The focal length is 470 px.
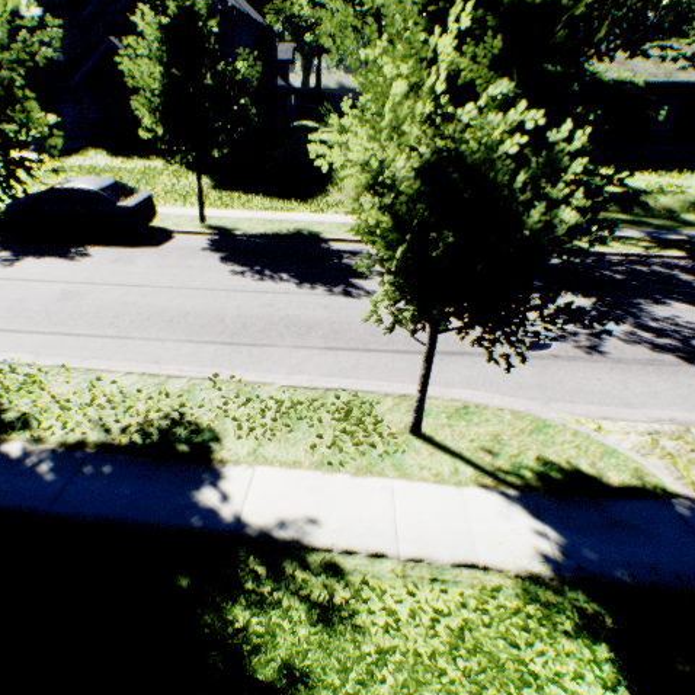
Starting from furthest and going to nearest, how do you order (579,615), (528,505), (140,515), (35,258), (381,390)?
1. (35,258)
2. (381,390)
3. (528,505)
4. (140,515)
5. (579,615)

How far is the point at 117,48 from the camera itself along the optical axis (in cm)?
2618

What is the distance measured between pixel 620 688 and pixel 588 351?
6702mm

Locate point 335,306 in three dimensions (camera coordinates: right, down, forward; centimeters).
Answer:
(-34, -95, 1088)

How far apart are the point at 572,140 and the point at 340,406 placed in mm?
4426

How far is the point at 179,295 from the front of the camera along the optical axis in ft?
35.6

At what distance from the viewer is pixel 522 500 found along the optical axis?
582cm

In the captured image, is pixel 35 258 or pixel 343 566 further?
pixel 35 258

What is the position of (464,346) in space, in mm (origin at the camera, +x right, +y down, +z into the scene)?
(2248, 3, 9471)

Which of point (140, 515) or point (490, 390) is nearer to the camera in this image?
point (140, 515)

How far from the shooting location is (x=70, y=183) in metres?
14.1

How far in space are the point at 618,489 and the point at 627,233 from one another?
14567mm

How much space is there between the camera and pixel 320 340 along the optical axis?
9326mm

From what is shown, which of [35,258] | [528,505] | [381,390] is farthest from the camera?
[35,258]

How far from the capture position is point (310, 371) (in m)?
8.29

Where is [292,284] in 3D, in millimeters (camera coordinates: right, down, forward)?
(-1462, -1611, 11942)

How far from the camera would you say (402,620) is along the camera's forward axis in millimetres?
4310

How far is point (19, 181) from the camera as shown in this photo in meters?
6.04

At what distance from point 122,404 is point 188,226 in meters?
10.8

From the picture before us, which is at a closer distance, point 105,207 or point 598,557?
point 598,557

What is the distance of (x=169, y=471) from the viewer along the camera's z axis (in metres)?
5.70

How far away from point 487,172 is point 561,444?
4337 mm

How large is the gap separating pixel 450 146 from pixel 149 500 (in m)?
4.91
